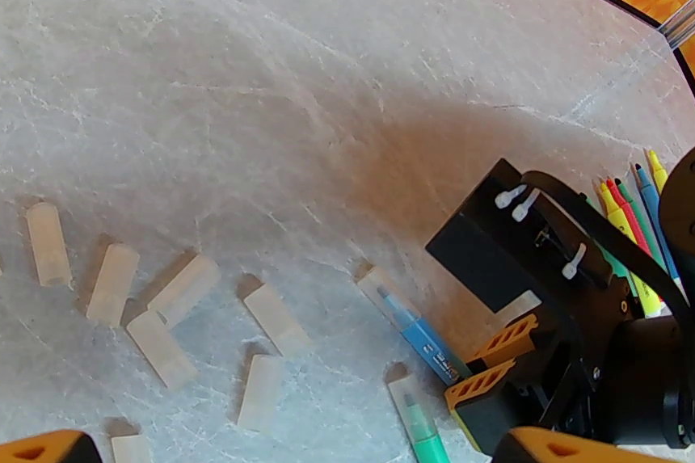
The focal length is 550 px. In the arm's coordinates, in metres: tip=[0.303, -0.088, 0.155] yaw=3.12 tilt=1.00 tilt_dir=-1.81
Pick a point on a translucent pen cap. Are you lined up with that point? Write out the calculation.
Translucent pen cap: at (406, 392)
Spot straight below the gripper: (147, 442)
Offset right in the picture ~ 0.130 m
Offset up in the picture ~ 0.025 m
Picture right, in the arm's axes = (cos(yaw), sin(yaw)) = (cos(3.12), sin(3.12)) = (-1.000, 0.022)
Picture up, in the arm's axes = (-sin(yaw), cos(yaw)) = (-0.022, -1.000)
Move = offset right * picture right + offset up * picture up = 0.130 * (-1.000, 0.022) + 0.025 * (-0.022, -1.000) = (-0.131, -0.022) m
Goal = tip + move = (0.303, -0.088) + (-0.131, -0.022) = (0.172, -0.110) m
Distance to move = sqrt((-0.131)**2 + (-0.022)**2) = 0.133 m
Lined up (within 0.02 m)? 0.133 >= 0.02, so no
